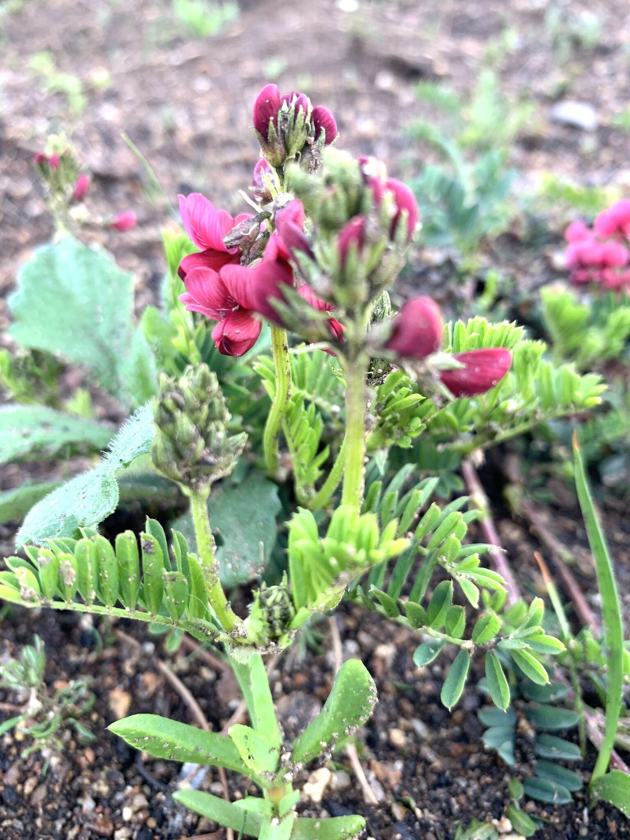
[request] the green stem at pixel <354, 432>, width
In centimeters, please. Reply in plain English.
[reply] The real width of the green stem at pixel <354, 432> is roughly 0.4cm.
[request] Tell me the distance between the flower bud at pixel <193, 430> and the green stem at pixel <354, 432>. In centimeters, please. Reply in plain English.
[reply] The segment joining the flower bud at pixel <193, 430> and the green stem at pixel <354, 432> has a length of 3.1cm.
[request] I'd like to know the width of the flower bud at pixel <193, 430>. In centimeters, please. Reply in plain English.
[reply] To fit around the flower bud at pixel <193, 430>, the fingers should spread 1.7cm.
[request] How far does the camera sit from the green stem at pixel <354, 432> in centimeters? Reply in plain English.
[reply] The green stem at pixel <354, 432> has a depth from the camera of 20.7cm.
